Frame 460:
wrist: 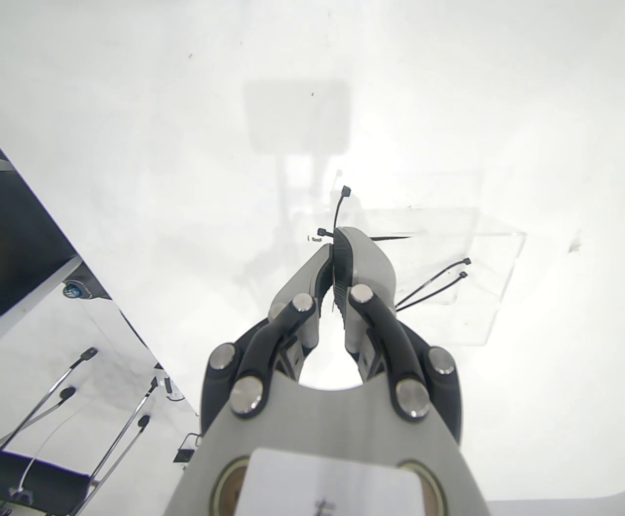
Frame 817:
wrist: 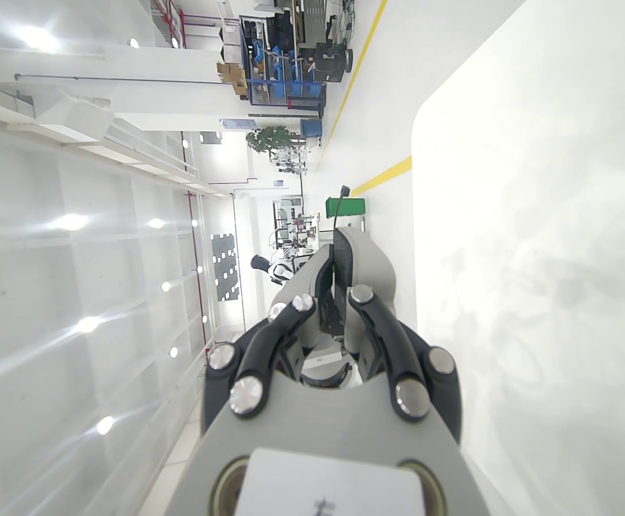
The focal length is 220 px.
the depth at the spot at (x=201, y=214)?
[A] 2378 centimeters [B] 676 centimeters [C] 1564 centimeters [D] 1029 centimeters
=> [B] 676 centimeters
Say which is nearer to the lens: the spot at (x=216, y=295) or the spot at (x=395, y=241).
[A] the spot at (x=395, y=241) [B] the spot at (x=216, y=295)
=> [A] the spot at (x=395, y=241)
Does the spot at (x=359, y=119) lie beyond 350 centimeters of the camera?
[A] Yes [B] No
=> [B] No
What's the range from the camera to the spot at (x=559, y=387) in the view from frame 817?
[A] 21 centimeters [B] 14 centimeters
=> [A] 21 centimeters
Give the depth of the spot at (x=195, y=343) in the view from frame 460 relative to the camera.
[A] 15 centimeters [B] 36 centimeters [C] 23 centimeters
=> [C] 23 centimeters
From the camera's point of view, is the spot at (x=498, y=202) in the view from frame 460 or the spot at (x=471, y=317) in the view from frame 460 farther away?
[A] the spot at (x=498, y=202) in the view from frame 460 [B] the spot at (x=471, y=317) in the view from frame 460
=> [B] the spot at (x=471, y=317) in the view from frame 460
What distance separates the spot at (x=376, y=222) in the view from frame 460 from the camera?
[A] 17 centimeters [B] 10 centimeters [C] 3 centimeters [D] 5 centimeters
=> [A] 17 centimeters
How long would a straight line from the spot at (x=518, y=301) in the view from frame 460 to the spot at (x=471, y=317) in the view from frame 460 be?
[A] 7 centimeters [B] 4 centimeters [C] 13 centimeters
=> [B] 4 centimeters
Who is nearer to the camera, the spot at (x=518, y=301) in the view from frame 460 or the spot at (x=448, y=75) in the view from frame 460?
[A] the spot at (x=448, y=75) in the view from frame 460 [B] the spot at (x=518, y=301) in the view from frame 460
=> [A] the spot at (x=448, y=75) in the view from frame 460
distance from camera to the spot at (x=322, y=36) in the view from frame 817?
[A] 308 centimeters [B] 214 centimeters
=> [A] 308 centimeters
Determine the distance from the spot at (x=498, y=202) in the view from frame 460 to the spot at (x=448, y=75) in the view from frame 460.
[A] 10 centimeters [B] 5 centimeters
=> [A] 10 centimeters
